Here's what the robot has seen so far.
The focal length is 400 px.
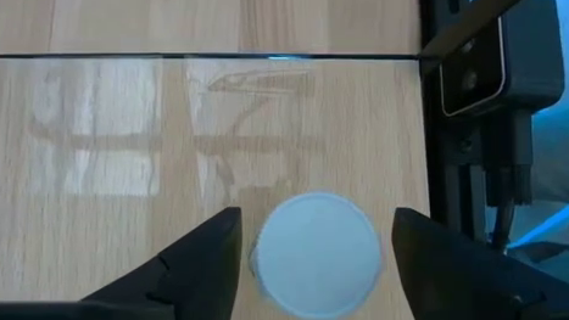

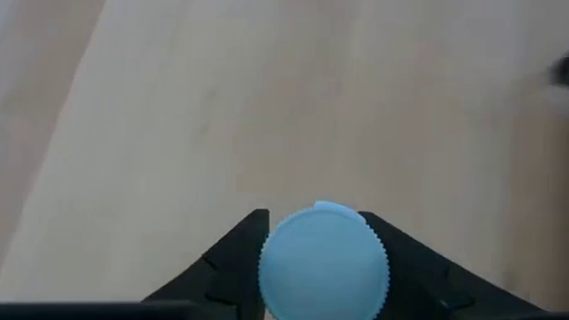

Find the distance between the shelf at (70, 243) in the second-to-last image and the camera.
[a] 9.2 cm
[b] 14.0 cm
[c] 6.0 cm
b
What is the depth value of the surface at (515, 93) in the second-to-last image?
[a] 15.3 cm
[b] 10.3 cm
a
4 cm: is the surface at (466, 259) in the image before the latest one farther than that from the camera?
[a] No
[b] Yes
b
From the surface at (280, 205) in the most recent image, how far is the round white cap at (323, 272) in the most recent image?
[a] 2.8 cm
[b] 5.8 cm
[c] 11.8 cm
c
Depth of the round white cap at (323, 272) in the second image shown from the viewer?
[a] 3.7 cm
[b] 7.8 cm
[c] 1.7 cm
b
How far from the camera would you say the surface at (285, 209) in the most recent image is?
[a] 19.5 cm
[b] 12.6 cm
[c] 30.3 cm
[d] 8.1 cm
a
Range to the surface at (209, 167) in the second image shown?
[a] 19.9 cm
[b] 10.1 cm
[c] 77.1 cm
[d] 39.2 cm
a
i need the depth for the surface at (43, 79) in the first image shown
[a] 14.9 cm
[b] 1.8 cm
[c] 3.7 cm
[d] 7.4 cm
a
